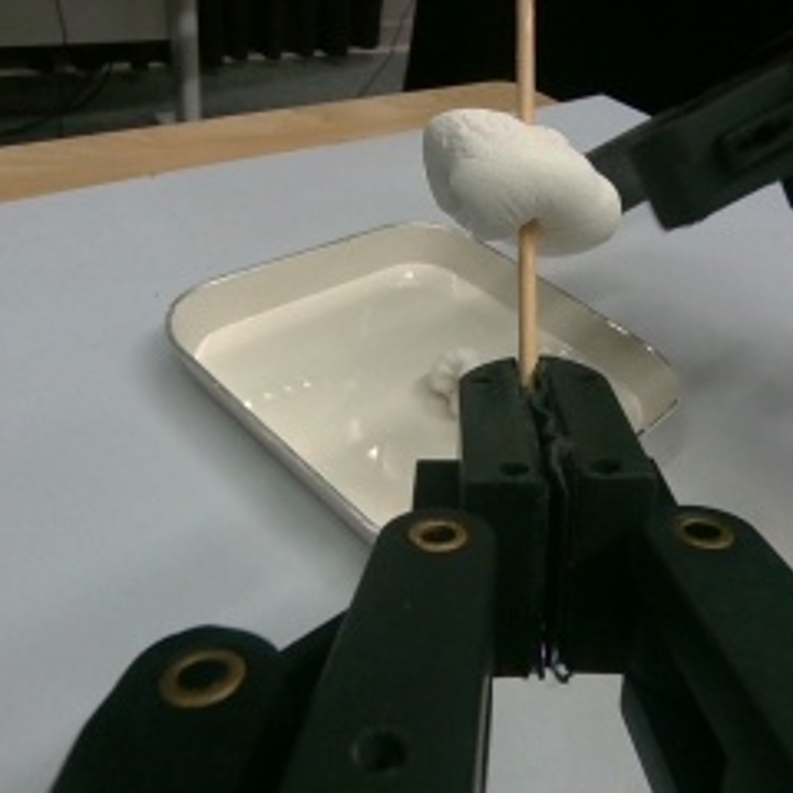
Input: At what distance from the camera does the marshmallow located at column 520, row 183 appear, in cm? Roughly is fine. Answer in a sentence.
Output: The range from the camera to the marshmallow located at column 520, row 183 is 9cm.
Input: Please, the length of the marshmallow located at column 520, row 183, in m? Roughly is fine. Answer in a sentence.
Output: Based on the photo, the length of the marshmallow located at column 520, row 183 is estimated at 0.03m.
